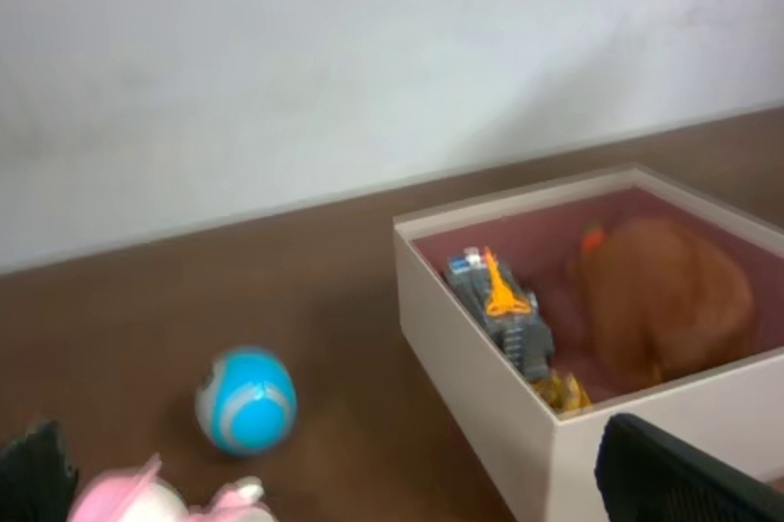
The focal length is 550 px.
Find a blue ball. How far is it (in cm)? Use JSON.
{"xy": [245, 402], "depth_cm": 30.5}
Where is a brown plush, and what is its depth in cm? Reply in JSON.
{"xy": [665, 286], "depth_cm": 31.6}
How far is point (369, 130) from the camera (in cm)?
62.9
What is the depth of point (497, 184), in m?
0.633
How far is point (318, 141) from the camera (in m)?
0.621
